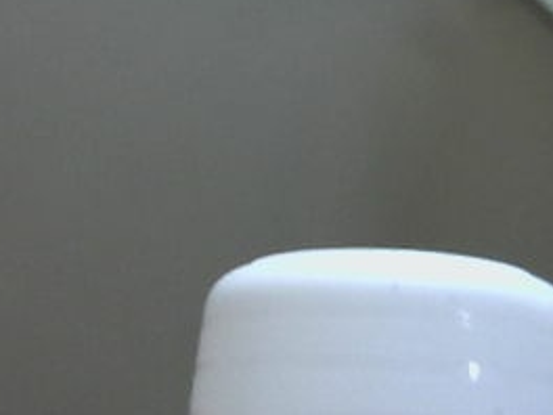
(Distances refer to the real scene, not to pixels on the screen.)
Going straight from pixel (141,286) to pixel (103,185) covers 4.2 centimeters.
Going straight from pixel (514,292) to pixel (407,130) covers 26.8 centimeters.
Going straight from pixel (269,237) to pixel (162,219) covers 4.1 centimeters.
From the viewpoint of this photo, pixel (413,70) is 39.9 centimeters away.
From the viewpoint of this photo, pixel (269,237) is 37.0 centimeters away.
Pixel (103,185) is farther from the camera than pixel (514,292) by 24.5 centimeters.
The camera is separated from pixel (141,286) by 35.9 centimeters.
